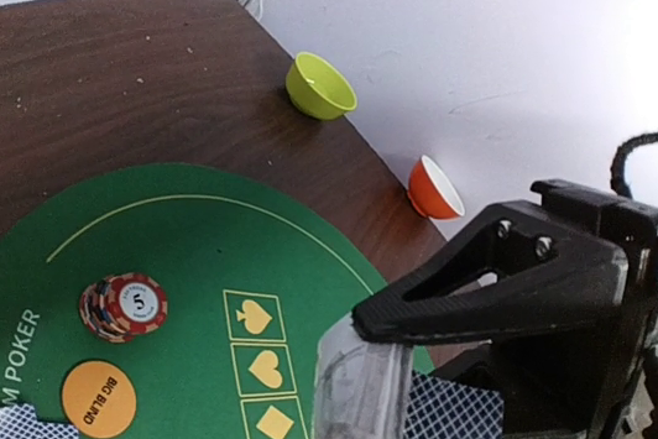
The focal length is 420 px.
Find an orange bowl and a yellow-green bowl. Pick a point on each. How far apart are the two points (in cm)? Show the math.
Orange bowl: pixel (432, 193), depth ≈ 61.4 cm
Yellow-green bowl: pixel (312, 98), depth ≈ 52.3 cm
Gap in the image plane ≈ 21.0 cm
Depth gap = 61.4 − 52.3 = 9.1 cm
Total distance = √(gap in the image plane² + depth gap²) = √(21.0² + 9.1²) = 22.9 cm
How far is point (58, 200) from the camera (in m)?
0.26
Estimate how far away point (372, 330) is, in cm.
11.3
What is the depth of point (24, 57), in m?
0.28
